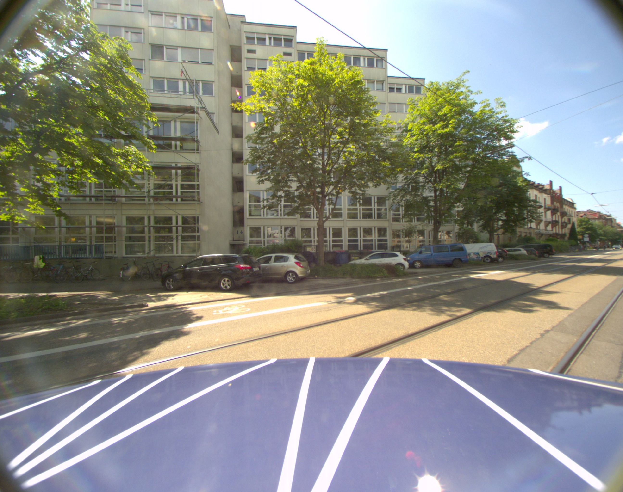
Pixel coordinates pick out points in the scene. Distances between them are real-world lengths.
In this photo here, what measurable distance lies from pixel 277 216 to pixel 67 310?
59.7 feet

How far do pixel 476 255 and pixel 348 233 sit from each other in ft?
47.6

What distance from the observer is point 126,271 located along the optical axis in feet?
40.5

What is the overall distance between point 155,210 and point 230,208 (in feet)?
26.3

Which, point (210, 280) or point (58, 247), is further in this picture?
point (58, 247)

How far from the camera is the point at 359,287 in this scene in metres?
9.69

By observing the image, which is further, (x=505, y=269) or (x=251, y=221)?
(x=251, y=221)

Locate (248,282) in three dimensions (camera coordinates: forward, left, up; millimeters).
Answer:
(8637, 2545, -1344)

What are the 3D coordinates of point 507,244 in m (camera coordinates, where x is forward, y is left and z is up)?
(39.47, -35.18, 0.65)

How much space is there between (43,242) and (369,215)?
30.9m

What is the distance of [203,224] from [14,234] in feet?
49.4

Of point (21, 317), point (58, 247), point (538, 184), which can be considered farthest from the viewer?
point (538, 184)

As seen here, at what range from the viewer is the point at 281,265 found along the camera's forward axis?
34.4 ft

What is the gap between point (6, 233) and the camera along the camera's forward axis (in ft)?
53.3

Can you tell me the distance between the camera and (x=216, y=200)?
59.9 feet

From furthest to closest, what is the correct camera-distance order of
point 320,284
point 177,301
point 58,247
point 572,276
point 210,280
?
point 58,247, point 572,276, point 320,284, point 210,280, point 177,301

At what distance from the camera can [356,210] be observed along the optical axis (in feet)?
99.5

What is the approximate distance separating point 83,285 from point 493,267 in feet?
92.7

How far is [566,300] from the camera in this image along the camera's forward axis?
669cm

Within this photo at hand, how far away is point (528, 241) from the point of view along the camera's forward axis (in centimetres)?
3797

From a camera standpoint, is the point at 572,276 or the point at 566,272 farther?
the point at 566,272

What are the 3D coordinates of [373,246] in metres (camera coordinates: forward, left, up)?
(25.97, -7.27, 0.24)

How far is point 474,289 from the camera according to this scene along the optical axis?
859cm
